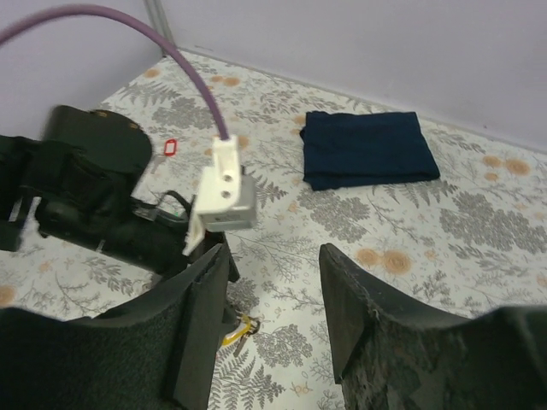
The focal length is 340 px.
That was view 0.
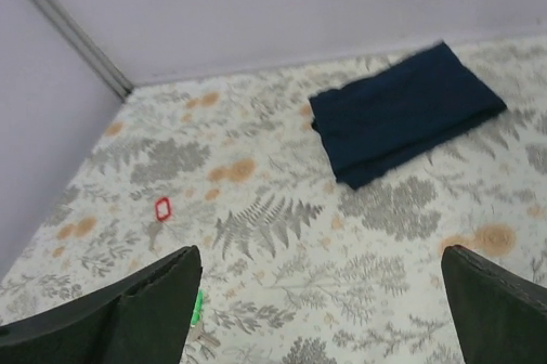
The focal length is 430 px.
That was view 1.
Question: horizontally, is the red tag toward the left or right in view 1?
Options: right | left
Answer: left

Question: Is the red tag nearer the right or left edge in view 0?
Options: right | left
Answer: left

